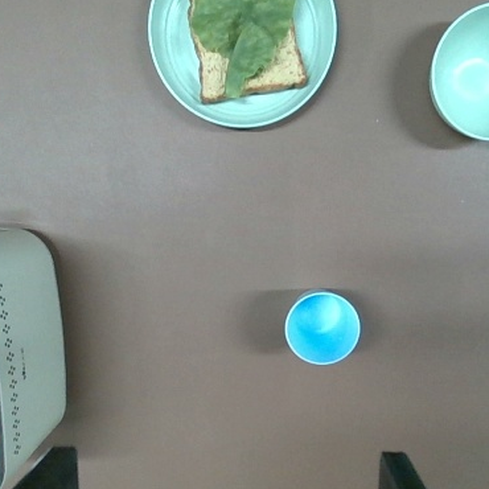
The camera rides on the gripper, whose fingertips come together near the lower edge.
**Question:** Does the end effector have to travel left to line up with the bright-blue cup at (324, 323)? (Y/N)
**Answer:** N

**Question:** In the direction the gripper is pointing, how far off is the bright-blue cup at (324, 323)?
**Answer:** 43.7 centimetres

